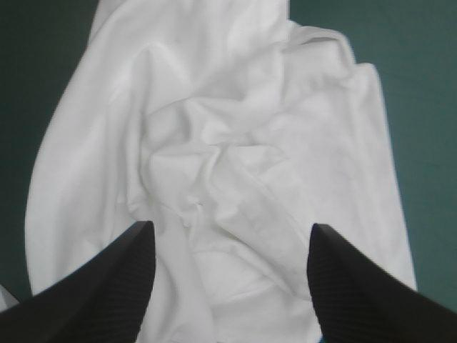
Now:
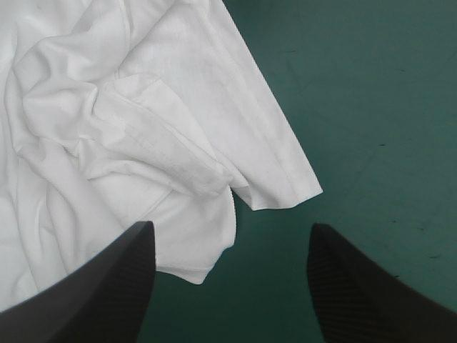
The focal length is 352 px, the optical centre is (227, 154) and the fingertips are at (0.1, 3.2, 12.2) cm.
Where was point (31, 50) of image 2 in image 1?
[174, 105]
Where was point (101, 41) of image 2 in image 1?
[248, 113]
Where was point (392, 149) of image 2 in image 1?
out of view
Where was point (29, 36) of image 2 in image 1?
[164, 77]
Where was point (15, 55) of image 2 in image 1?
[146, 97]
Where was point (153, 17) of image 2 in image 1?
[305, 94]
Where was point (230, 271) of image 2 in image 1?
out of view
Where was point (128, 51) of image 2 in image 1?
[264, 122]
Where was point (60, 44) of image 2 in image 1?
[208, 108]
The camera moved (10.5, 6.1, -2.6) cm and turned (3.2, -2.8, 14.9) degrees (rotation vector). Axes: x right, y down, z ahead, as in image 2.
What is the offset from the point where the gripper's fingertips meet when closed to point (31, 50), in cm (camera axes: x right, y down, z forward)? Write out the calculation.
Same point in image 1: (174, 105)
Lens distortion: small
With the camera's turn undone = (174, 105) rotated by (-3.2, 2.8, -14.9) degrees = (183, 138)
Disparity in x = 183 - 31 = 152 px
Pixels from centre = 183 - 227 = -44 px
Depth = (focal length * move right - pixels from centre * move ahead) / disparity = (352 * 10.5 - (-44) * (-2.6)) / 152 = (3696 - 114.4) / 152 = 3581.6 / 152 = 23.6 cm
Right of the camera ≈ -13.0 cm
Down from the camera ≈ -6.9 cm
Offset = (right, down, depth) - fingertips = (-13.0, -6.9, 23.6) - (0.1, 3.2, 12.2) = (-13.1, -10.1, 11.4) cm
Between the fingers? no
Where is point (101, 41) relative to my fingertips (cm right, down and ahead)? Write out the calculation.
Same point in image 1: (248, 113)
Lens distortion: small
With the camera's turn undone = (248, 113) rotated by (-3.2, 2.8, -14.9) degrees = (256, 126)
Disparity in x = 256 - 101 = 155 px
Pixels from centre = 256 - 227 = 29 px
Depth = (focal length * move right - pixels from centre * move ahead) / disparity = (352 * 10.5 - 29 * (-2.6)) / 155 = (3696 - (-75.4)) / 155 = 3771.4 / 155 = 24.3 cm
Right of the camera = (x - centre x) * depth / focal length = (101 - 227) * 24.3 / 352 = -8.7 cm
Down from the camera = (y - centre y) * depth / focal length = (41 - 154) * 24.3 / 352 = -7.8 cm
Offset = (right, down, depth) - fingertips = (-8.7, -7.8, 24.3) - (0.1, 3.2, 12.2) = (-8.8, -11.0, 12.1) cm
Between the fingers? no
